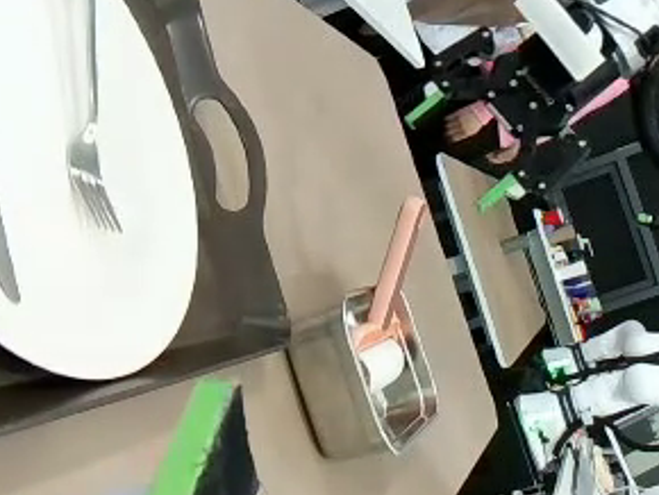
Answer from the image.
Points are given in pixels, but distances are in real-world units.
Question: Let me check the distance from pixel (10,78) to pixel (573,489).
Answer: 221.5 cm

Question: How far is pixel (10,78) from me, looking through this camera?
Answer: 38.0 cm

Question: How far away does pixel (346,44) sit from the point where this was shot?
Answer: 109.6 cm

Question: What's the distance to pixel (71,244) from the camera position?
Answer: 39.6 cm

